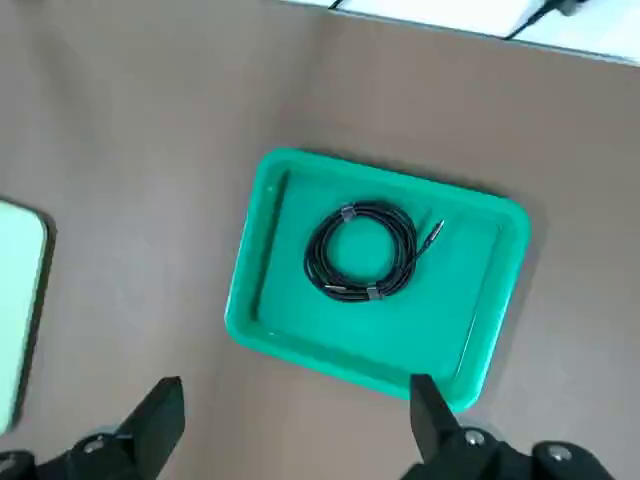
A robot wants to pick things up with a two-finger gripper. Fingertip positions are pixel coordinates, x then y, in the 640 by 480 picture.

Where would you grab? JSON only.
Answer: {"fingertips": [[377, 252], [425, 284]]}

